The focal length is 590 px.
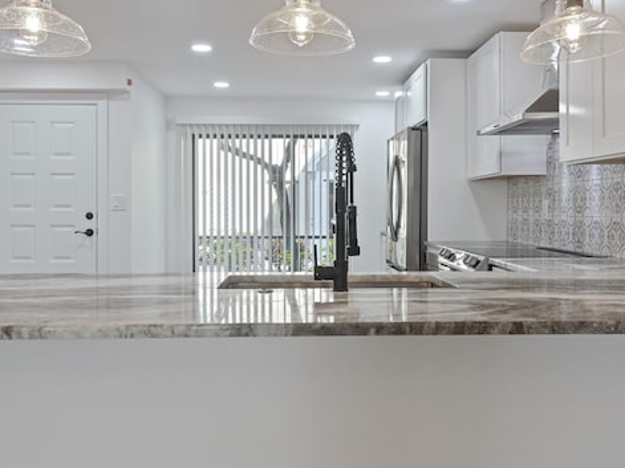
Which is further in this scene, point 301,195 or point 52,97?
point 301,195

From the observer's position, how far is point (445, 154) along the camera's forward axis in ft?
14.4

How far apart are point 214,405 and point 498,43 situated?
10.2 ft

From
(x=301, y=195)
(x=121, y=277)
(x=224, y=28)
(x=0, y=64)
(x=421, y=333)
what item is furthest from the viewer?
(x=301, y=195)

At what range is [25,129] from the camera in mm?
5053

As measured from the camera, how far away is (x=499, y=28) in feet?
12.4

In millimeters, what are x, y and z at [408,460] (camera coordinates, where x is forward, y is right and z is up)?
(1539, 247, -587)

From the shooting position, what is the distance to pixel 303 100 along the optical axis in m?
6.33

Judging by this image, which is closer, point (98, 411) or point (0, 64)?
point (98, 411)

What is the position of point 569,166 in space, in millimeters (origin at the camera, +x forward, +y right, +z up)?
(3507, 1532, 403)

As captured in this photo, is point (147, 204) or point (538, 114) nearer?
point (538, 114)

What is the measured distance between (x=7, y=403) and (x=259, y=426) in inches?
24.9

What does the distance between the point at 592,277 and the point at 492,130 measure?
154 cm

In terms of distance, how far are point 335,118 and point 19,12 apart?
15.8ft

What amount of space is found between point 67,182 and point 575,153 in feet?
13.4

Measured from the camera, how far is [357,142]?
20.9 ft

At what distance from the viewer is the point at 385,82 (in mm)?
5450

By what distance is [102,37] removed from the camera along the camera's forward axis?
406 centimetres

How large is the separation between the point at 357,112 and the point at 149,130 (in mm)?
2203

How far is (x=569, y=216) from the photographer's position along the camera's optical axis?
3.50 m

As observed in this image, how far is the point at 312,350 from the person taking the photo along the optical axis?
1.52 m

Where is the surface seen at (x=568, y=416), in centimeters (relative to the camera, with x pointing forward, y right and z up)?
(153, 66, -47)

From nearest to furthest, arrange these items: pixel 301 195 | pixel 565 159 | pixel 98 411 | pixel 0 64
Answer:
pixel 98 411, pixel 565 159, pixel 0 64, pixel 301 195
